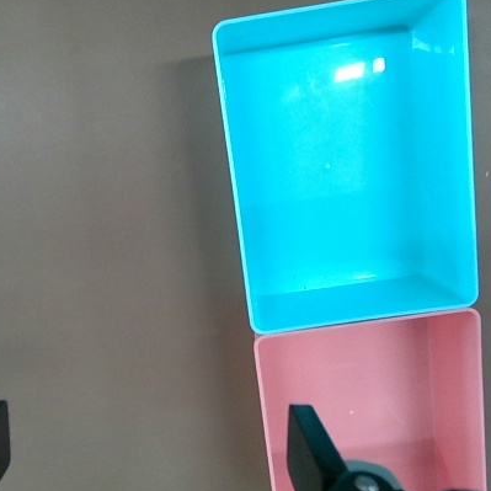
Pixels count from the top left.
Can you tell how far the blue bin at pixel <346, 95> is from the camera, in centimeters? About 54.4 cm.
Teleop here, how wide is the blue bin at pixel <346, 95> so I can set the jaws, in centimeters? About 24.6 cm.
